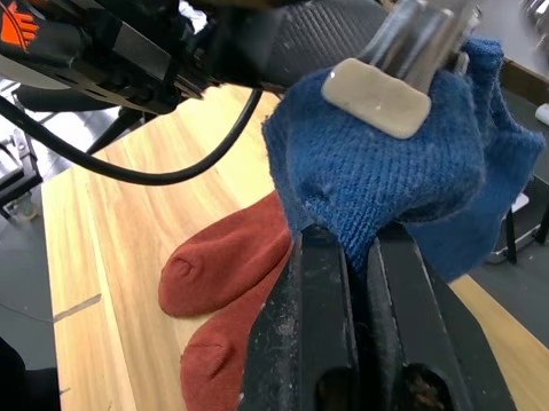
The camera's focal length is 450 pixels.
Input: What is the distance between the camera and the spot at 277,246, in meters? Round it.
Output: Around 0.36 meters.
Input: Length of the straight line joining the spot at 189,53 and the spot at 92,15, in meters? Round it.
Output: Somewhere around 0.03 meters.
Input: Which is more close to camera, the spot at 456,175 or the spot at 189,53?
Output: The spot at 456,175 is the nearer one.
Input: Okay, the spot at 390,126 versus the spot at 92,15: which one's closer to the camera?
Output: It looks like the spot at 390,126 is nearer.
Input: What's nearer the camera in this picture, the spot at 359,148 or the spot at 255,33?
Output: The closer one is the spot at 359,148.
